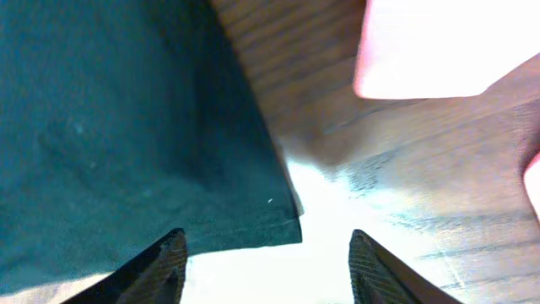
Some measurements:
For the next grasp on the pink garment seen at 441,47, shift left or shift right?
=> right
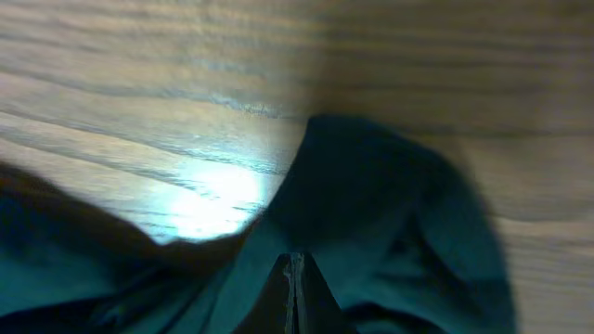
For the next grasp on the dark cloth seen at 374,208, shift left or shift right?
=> right
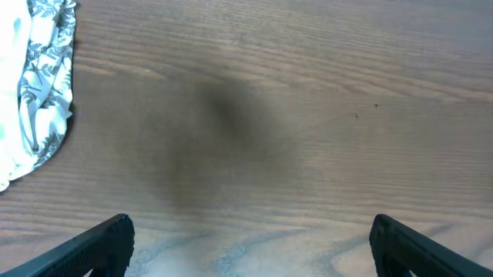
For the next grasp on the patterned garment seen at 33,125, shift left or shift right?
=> left
